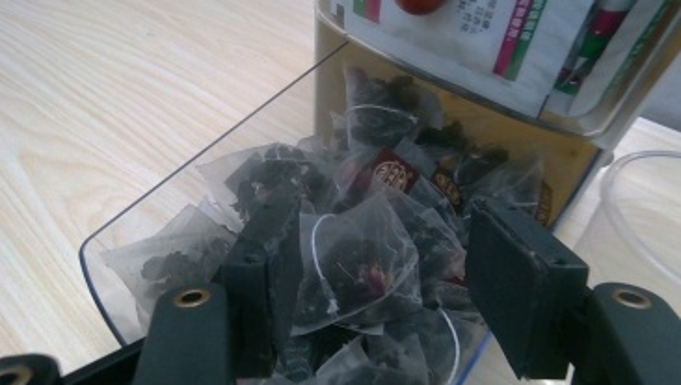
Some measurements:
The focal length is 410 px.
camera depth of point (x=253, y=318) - 2.8 in.
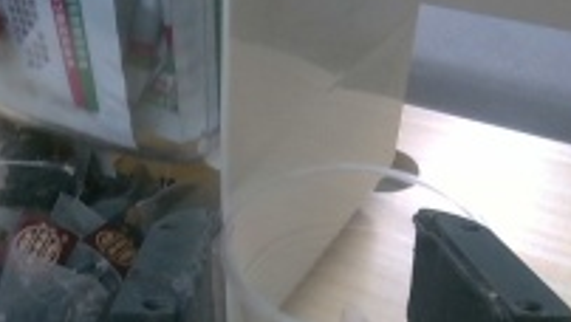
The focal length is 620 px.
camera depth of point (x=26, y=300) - 7.3 in.
